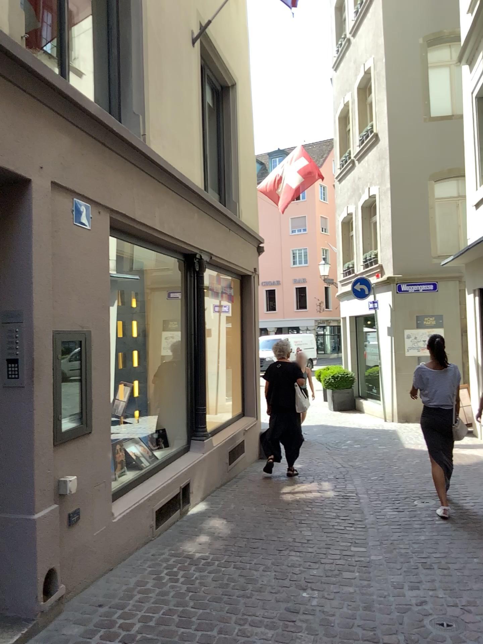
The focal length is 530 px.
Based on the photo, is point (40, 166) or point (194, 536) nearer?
point (40, 166)

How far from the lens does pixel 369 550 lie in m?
3.93

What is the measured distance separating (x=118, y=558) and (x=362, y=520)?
212 centimetres

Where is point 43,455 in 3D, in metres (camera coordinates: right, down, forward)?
(-1.07, 0.73, 2.87)

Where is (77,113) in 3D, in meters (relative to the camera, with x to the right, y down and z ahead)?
(-0.98, -1.23, 3.18)

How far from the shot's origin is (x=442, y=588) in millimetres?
3262

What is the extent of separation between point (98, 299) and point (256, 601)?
2113 millimetres

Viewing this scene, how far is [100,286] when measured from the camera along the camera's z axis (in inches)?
142

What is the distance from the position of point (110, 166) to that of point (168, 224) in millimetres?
959

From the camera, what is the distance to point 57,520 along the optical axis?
2959mm

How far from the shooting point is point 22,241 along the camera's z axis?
112 inches

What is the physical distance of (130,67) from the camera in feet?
14.1

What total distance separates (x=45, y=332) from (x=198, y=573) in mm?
1861

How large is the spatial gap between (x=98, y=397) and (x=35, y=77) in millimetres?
1916

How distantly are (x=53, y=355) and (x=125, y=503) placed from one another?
1433 millimetres

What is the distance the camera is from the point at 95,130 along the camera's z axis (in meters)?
3.39

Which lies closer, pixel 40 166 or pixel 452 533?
pixel 40 166

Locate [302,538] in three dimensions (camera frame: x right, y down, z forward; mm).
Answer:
(466, 1714, 4203)

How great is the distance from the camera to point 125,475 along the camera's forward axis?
4.39 m

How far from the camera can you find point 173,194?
4707 millimetres

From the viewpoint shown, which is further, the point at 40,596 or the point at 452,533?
the point at 452,533
